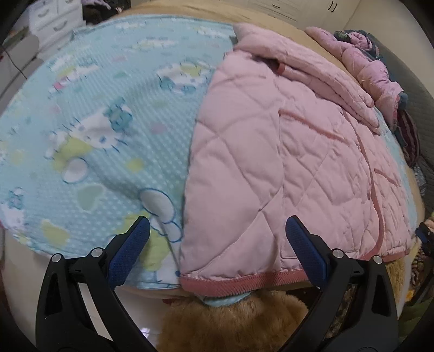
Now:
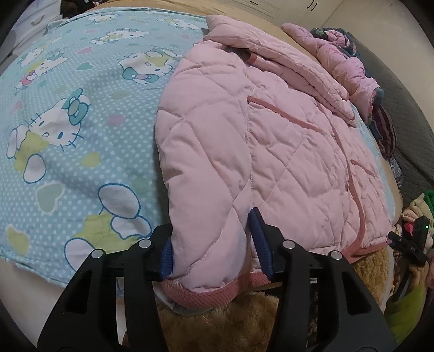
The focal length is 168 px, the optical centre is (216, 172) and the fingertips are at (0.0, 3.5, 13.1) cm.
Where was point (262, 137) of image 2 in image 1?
[293, 148]
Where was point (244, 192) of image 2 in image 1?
[275, 199]
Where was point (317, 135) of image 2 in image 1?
[342, 145]
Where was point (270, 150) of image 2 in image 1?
[300, 161]
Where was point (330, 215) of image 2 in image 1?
[351, 222]
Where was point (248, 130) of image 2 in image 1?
[280, 141]
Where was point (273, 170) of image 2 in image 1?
[303, 179]
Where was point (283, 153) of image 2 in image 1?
[311, 164]
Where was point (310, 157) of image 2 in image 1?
[335, 167]
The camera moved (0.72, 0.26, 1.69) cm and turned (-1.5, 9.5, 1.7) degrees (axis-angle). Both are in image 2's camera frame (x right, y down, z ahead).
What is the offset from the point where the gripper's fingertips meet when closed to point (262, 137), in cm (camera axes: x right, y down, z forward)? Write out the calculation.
Same point in image 1: (293, 148)
Lens distortion: small
Corrected for the turn = (293, 148) rotated by (1.5, -9.5, -1.7) degrees = (261, 143)
Shift in y = 143 - 137 = 6 px, too small to triangulate
Depth by eye ≈ 15.1 cm
Right of the camera ≈ 4.3 cm
Down from the camera ≈ -3.3 cm
From the fingertips = (right, down, depth) - fingertips = (4.3, -3.3, 15.1) - (0.0, 3.5, 13.1) = (4.3, -6.8, 2.0) cm
Is that point where the fingertips would close? no
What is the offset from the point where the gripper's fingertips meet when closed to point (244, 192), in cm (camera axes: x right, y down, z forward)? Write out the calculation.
Same point in image 1: (275, 199)
Lens distortion: small
Corrected for the turn = (275, 199) rotated by (1.5, -9.5, -1.7) degrees = (246, 192)
Shift in x = 246 - 244 = 2 px, too small to triangulate
Depth by eye ≈ 12.0 cm
Right of the camera = (x - centre x) · depth / focal length = (244 - 216) · 12.0 / 168 = 2.0 cm
Down from the camera = (y - centre y) · depth / focal length = (192 - 172) · 12.0 / 168 = 1.4 cm
From the fingertips = (right, down, depth) - fingertips = (2.0, 1.4, 12.0) - (0.0, 3.5, 13.1) = (2.0, -2.1, -1.1) cm
Is that point where the fingertips would close? no
